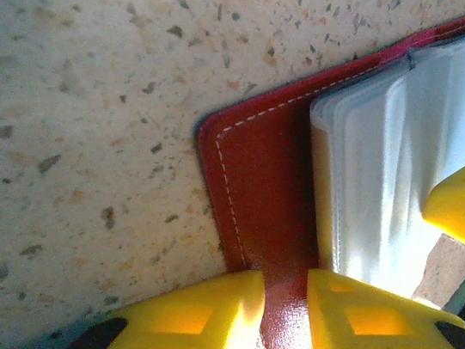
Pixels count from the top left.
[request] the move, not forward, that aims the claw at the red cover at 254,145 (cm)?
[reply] 0.6 centimeters left and 4.2 centimeters up
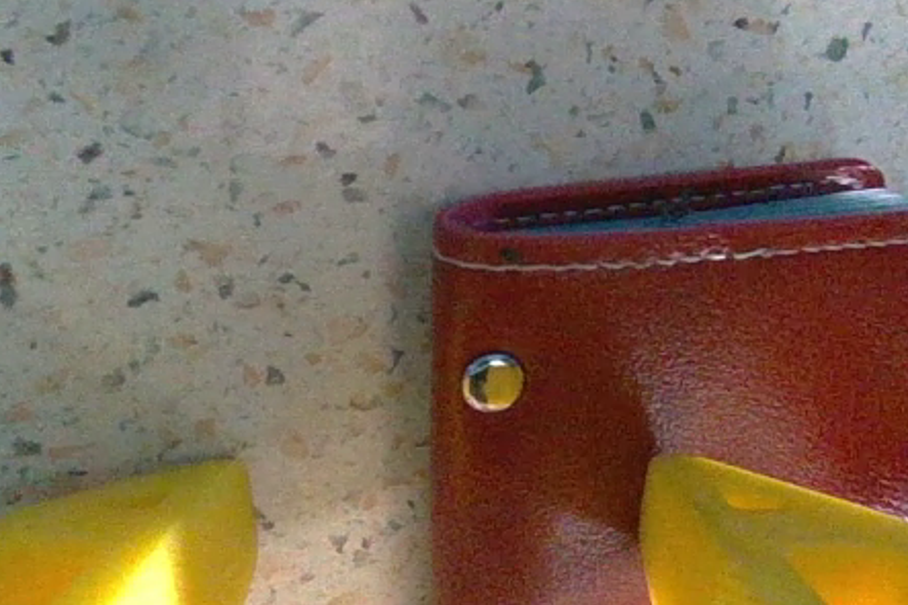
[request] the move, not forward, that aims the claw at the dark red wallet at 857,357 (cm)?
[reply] 4.9 centimeters right and 1.4 centimeters up
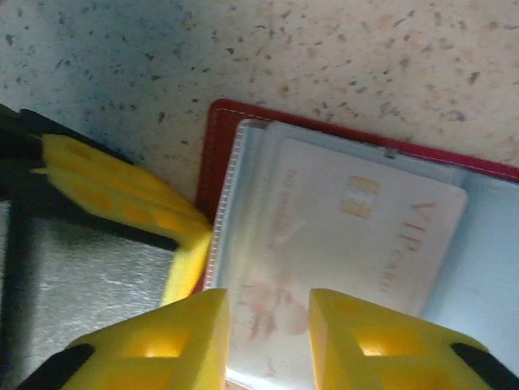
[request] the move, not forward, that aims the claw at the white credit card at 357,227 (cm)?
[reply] 2.6 centimeters right and 1.0 centimeters up
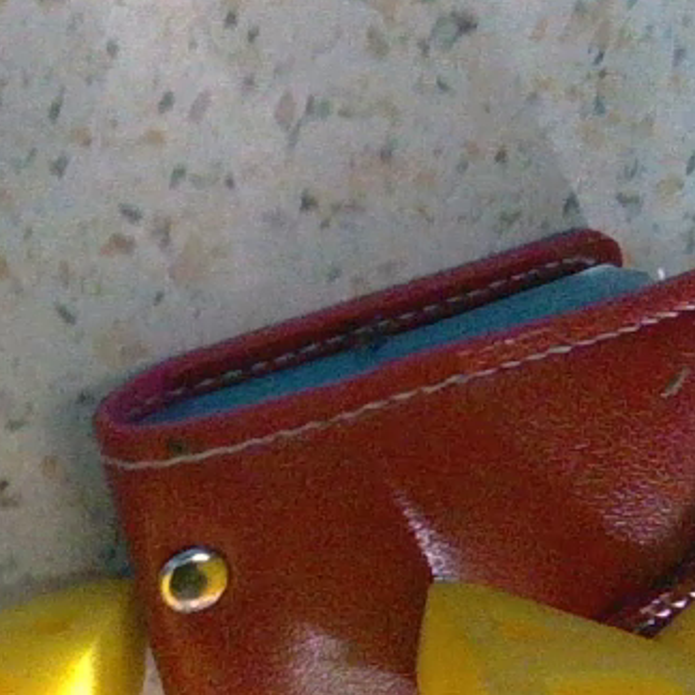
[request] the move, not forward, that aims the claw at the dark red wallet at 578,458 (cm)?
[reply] 3.2 centimeters right and 1.8 centimeters up
